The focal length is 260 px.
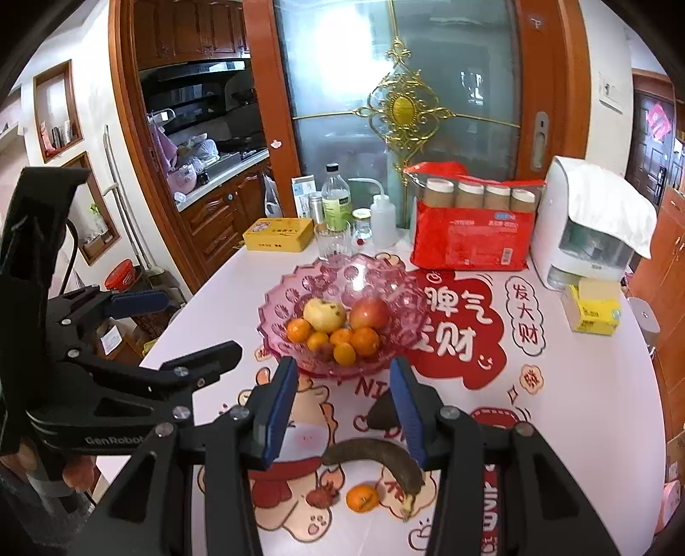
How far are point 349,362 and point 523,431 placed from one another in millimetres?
319

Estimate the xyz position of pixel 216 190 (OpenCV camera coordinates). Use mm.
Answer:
(-780, -636, 1383)

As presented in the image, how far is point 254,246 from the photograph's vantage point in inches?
27.38

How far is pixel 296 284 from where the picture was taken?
19.41 inches

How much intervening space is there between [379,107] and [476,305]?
521mm

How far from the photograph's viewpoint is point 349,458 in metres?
0.285

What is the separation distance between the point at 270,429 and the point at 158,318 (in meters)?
1.583

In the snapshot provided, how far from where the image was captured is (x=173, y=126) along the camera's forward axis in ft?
4.335

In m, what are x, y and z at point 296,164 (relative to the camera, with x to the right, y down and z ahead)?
(-0.136, -0.375, 0.677)

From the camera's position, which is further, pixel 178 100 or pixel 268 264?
pixel 178 100

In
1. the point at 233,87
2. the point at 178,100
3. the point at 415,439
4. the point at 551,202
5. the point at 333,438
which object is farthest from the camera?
the point at 233,87

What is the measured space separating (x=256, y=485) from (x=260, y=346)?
25.0cm

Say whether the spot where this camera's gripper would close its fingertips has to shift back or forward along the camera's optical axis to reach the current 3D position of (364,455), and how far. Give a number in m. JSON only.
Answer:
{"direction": "forward", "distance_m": 0.153}

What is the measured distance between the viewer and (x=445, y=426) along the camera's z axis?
0.071 meters

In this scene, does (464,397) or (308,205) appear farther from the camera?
(308,205)

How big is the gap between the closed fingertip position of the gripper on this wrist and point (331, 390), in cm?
27.6

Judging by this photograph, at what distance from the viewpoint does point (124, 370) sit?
8.4cm

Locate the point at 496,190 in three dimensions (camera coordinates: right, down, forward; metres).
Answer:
(0.310, -0.209, 0.434)

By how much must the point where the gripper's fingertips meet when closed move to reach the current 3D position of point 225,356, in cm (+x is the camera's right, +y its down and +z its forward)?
(-6.7, -0.2, 0.4)

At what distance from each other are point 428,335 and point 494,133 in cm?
51.2

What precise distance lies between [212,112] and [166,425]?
2.469 meters

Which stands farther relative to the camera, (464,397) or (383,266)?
(383,266)

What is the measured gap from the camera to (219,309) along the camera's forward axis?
53.9 cm

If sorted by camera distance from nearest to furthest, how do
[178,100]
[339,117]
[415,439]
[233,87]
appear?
[415,439] < [339,117] < [178,100] < [233,87]

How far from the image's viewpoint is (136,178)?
2.890ft

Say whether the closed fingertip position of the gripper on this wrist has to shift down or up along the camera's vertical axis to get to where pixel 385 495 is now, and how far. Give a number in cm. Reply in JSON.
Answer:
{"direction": "down", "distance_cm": 21.8}

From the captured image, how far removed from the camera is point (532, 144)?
1.413ft
